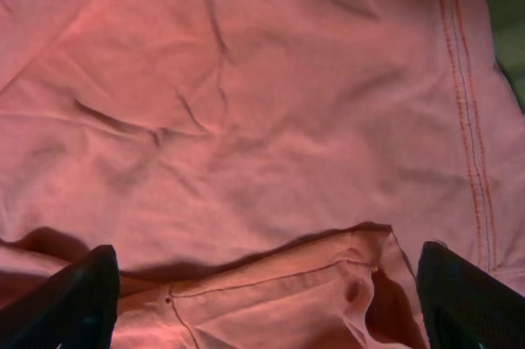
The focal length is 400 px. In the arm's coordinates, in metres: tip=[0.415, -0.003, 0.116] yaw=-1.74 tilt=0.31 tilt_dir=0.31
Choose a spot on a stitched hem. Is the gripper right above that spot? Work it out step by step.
Stitched hem: pixel (461, 96)
Spot straight below the gripper: (300, 159)
Gap right in the picture: about 0.080 m
Gap up in the picture: about 0.036 m
Picture right, in the arm's axes = (cos(yaw), sin(yaw)) = (cos(-1.74), sin(-1.74)) = (-0.168, -0.986)
Picture up, in the arm's axes = (-sin(yaw), cos(yaw)) = (0.986, -0.168)
Move = gap right * picture right + gap up * picture up = 0.080 * (-0.168, -0.986) + 0.036 * (0.986, -0.168) = (0.022, -0.085) m
Target = tip + move = (0.415, -0.003) + (0.022, -0.085) = (0.437, -0.088) m
Distance to move = sqrt(0.022^2 + (-0.085)^2) = 0.088 m
Lined up (within 0.02 m)? 0.088 >= 0.02, so no
